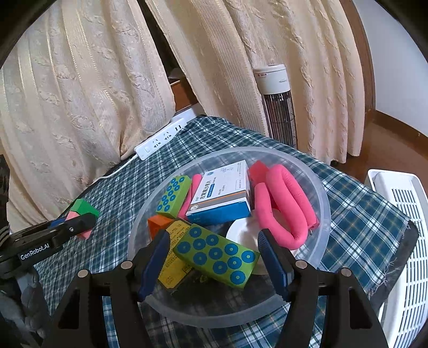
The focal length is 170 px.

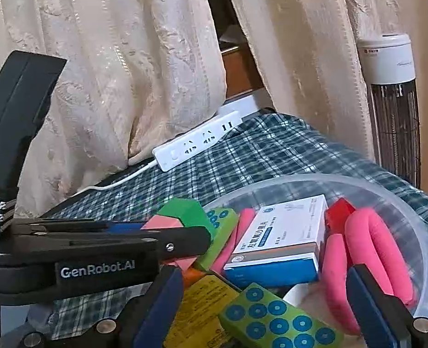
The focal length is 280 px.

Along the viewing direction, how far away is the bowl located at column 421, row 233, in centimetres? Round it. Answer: About 14cm.
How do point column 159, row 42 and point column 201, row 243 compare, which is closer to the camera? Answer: Closer: point column 201, row 243
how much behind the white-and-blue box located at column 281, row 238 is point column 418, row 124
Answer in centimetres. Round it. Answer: Something like 34cm.
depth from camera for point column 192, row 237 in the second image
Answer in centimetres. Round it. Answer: About 17cm from the camera.
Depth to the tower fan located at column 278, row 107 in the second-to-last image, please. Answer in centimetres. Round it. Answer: It's roughly 51cm from the lens.
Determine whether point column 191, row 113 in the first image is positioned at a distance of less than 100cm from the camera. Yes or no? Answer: yes
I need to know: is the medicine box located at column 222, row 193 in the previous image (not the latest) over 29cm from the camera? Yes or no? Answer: no
